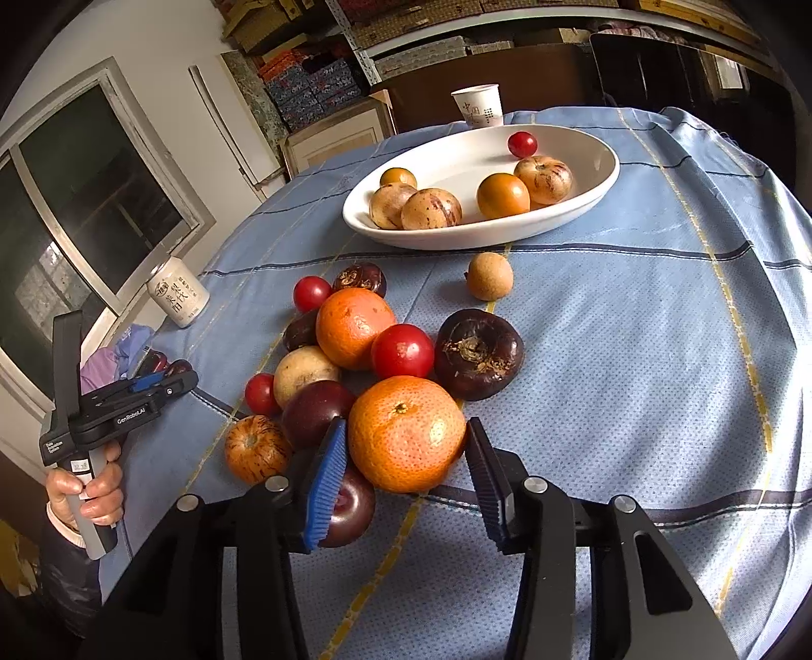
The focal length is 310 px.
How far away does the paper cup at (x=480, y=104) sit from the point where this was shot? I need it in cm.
33.6
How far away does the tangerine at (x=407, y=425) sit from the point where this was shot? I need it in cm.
10.6
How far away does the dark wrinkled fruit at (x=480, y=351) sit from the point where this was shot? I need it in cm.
13.9
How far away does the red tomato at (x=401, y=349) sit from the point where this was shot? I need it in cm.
13.4
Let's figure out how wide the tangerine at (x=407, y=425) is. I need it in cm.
4.3
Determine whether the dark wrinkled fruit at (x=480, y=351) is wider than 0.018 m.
yes
